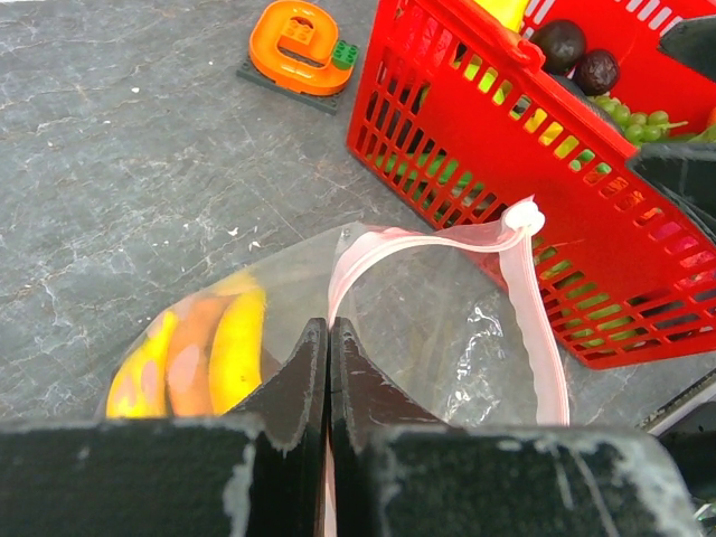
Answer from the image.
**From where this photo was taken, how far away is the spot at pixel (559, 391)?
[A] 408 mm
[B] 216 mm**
[B] 216 mm

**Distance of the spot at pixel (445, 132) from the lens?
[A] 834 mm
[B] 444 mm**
[B] 444 mm

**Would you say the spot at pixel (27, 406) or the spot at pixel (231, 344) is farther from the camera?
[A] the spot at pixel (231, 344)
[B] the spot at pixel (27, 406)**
[B] the spot at pixel (27, 406)

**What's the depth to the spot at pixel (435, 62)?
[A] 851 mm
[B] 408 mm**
[B] 408 mm

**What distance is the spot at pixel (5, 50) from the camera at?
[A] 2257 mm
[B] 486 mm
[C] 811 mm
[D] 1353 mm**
[B] 486 mm

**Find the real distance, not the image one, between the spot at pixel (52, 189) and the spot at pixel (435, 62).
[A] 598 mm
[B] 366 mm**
[B] 366 mm

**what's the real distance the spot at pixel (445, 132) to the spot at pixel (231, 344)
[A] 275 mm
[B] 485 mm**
[A] 275 mm

